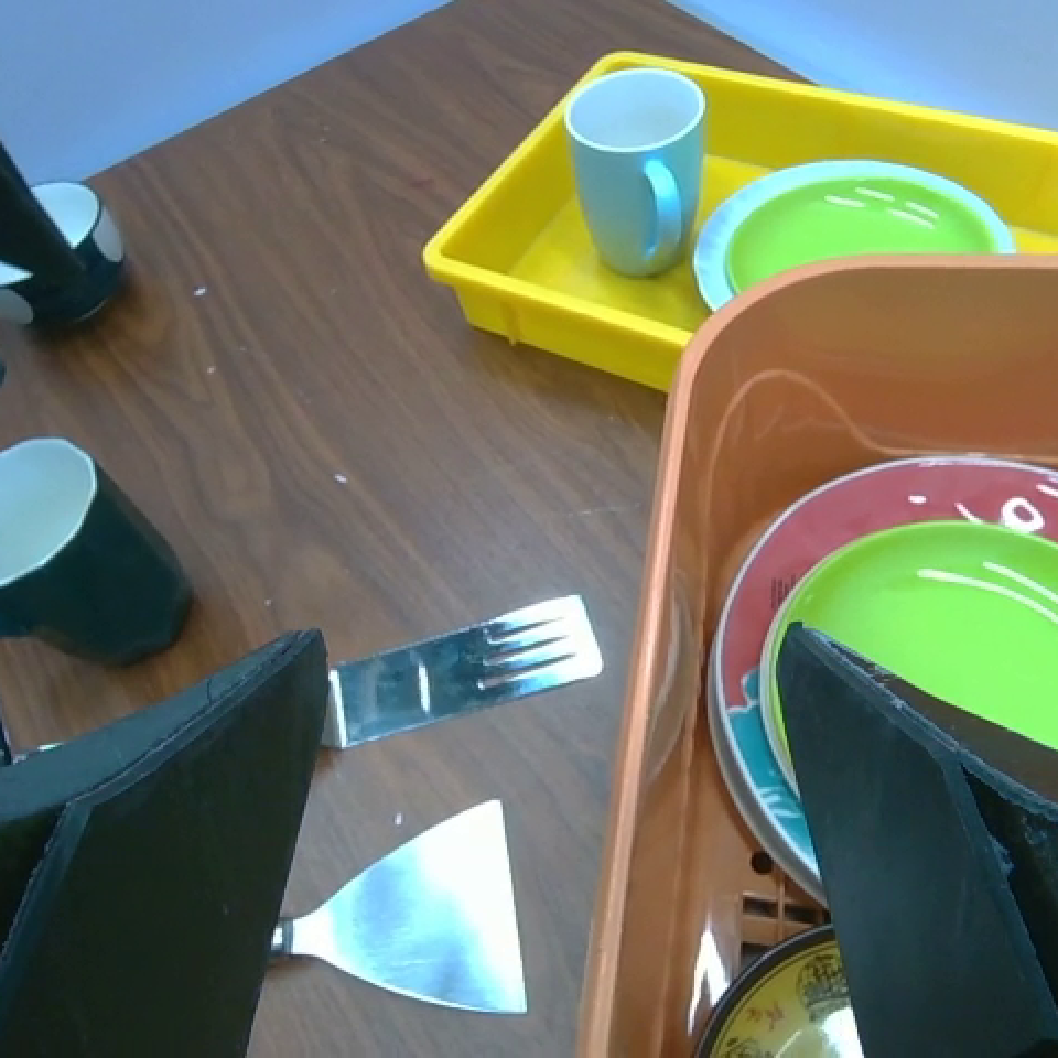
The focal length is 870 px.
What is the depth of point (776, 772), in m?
0.34
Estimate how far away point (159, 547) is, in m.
0.46
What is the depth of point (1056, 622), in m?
0.34
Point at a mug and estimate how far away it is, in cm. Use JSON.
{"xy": [71, 583], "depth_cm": 39.6}
